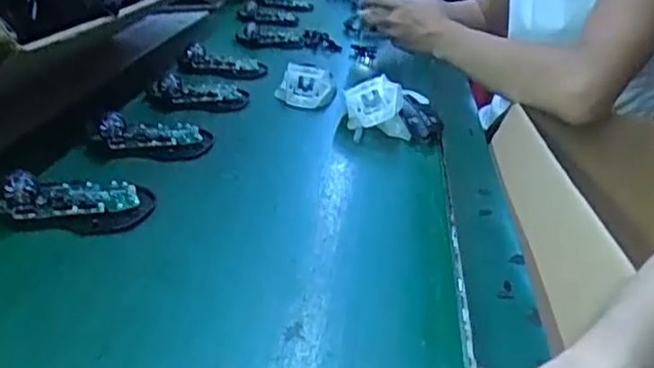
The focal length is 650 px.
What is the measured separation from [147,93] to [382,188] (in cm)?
27.8

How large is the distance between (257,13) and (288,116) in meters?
0.388

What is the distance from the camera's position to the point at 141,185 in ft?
1.682

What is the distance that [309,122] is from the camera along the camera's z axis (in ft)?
2.336

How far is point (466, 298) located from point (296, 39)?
0.627 meters

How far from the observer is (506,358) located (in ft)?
1.293

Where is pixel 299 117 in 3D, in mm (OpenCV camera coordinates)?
(-31, -75, 725)

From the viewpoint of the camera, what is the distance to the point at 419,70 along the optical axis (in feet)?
2.992

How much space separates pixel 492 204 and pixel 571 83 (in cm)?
18.1

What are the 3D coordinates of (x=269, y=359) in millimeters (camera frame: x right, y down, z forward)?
(-33, 100, 369)

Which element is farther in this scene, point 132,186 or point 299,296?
point 132,186

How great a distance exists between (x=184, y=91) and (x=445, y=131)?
0.943 ft

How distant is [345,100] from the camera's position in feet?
2.354

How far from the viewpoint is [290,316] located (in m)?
0.408

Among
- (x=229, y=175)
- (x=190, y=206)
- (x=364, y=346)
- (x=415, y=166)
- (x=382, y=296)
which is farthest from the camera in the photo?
(x=415, y=166)

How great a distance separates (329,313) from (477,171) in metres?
0.296

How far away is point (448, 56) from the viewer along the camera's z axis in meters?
0.843

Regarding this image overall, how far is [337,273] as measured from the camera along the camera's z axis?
1.498 feet

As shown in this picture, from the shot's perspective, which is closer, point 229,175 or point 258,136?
point 229,175

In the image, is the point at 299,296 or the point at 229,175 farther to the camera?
the point at 229,175

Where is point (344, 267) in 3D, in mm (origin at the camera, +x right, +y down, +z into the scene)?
(13, 61, 468)

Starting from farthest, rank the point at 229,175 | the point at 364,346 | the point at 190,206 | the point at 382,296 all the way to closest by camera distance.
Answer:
the point at 229,175 > the point at 190,206 > the point at 382,296 > the point at 364,346

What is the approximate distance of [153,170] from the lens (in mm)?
540
